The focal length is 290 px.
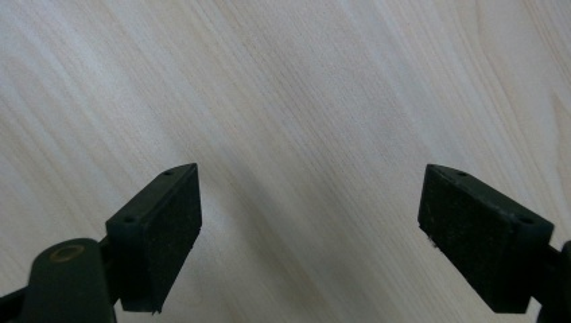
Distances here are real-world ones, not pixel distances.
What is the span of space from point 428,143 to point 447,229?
6.8cm

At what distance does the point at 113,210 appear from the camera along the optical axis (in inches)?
4.89

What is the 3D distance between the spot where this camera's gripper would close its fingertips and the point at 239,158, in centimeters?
3.5

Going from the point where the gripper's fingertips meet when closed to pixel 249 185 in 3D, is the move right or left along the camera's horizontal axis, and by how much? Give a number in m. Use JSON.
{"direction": "left", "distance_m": 0.024}

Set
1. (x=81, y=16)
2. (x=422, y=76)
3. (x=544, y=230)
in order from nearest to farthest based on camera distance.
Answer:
(x=544, y=230)
(x=81, y=16)
(x=422, y=76)

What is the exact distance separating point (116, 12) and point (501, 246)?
5.90 inches

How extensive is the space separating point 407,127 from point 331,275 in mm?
79

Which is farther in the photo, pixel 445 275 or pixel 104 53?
pixel 445 275

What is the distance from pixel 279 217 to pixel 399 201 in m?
0.059

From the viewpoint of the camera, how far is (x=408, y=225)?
0.143m

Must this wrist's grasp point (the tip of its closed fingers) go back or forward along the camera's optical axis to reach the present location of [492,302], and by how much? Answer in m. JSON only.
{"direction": "back", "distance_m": 0.044}

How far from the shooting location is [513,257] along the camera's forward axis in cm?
6.4

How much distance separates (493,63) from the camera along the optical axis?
140 mm

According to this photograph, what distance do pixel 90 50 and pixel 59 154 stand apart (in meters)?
0.044

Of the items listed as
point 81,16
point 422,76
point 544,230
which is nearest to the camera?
point 544,230

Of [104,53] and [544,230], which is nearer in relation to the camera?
[544,230]

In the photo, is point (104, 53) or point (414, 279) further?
point (414, 279)

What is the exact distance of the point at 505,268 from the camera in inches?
2.55

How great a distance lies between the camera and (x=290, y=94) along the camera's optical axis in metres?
0.129

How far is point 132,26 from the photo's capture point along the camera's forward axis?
4.65 inches

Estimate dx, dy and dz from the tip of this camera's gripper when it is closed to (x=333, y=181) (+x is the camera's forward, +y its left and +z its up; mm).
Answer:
(23, -14, 0)

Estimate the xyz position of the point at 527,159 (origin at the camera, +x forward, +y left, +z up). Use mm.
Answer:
(148, -124, 1)

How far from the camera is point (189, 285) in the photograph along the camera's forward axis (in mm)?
131

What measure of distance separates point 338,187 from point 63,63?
0.414ft

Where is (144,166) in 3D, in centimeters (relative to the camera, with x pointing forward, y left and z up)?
(12.4, 5.9, -0.2)

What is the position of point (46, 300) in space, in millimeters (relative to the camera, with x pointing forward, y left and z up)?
(50, 41, -24)

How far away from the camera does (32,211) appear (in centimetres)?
12.0
